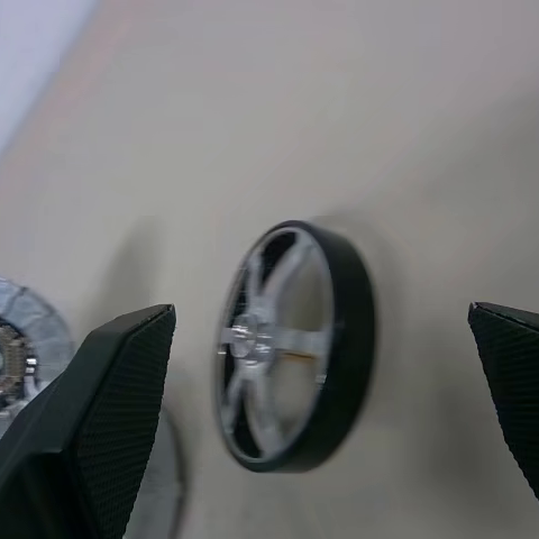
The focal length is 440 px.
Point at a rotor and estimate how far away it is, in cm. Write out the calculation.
Pixel: (293, 343)
Edges: (290, 471), (302, 221)
Size in the image = √((302 - 290)² + (471 - 221)²) = 250 px
Physical size ≈ 7.9 cm
Depth = focal length × physical size / size in the image = 440 × 7.9 / 250 = 13.9 cm
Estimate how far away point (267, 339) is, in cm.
15.5
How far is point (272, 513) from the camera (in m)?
0.155
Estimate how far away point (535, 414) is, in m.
0.077
